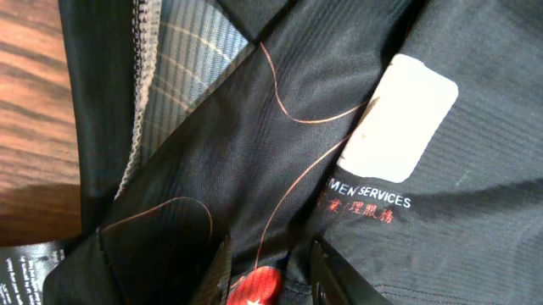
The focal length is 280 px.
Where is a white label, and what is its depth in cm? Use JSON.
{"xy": [416, 94], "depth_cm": 9.3}
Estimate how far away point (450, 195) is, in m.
0.109
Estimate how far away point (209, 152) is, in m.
0.083
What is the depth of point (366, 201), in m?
0.100
